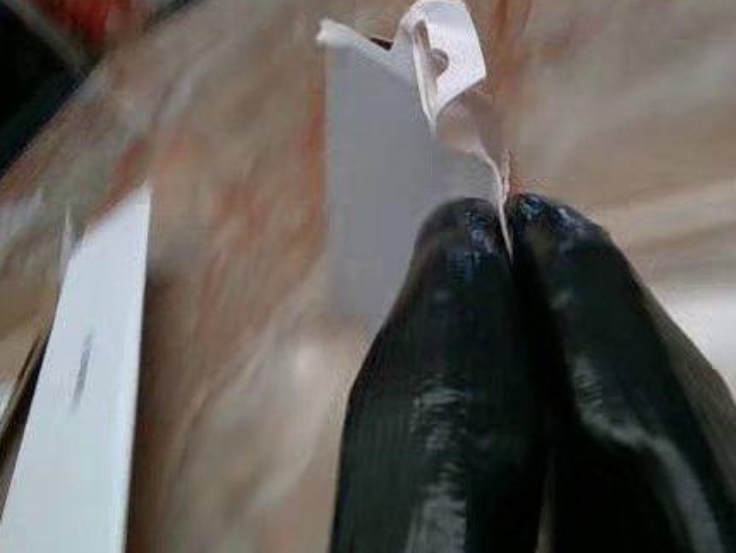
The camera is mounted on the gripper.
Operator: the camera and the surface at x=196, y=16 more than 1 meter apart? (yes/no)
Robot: no
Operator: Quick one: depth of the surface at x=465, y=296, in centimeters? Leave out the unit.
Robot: 6.8
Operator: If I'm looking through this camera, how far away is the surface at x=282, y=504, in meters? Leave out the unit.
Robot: 0.236
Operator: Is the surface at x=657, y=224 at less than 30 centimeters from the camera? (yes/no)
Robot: yes
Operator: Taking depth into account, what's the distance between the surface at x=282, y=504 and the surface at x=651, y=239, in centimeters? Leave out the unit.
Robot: 14.5
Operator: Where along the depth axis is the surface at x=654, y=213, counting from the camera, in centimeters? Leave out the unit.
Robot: 21.3
